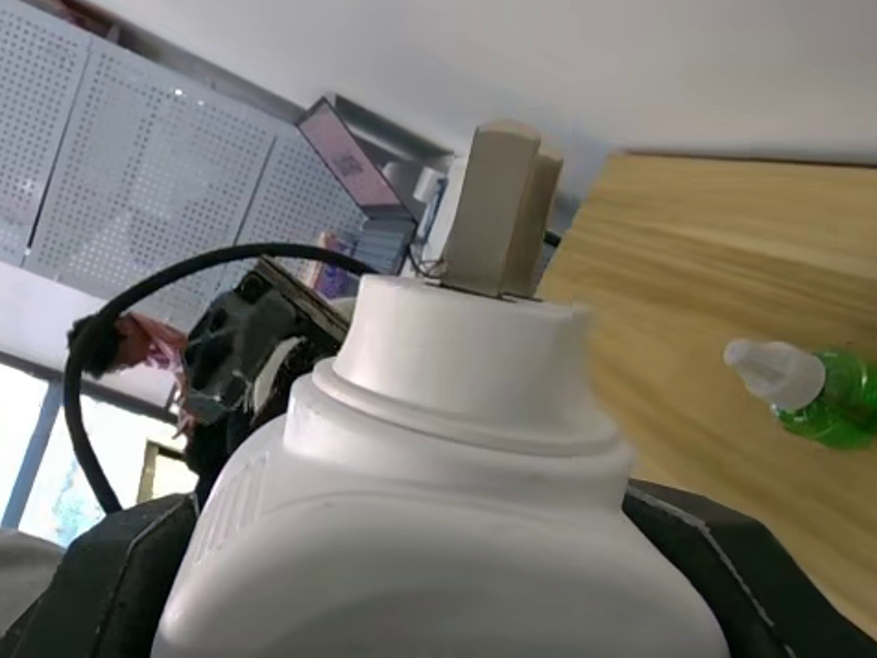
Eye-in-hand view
<question>which is tinier in reality, the bottle or the white cap at x=785, y=376?</question>
<answer>The white cap</answer>
<question>Could you work out how the white cap at x=785, y=376 must move to reach the bottle at x=829, y=398, in terms of the camera's left/right, up/down and forward/back? Give it in inches. A rough figure will do.</question>
<answer>Right 1 in / down 0 in / forward 0 in</answer>
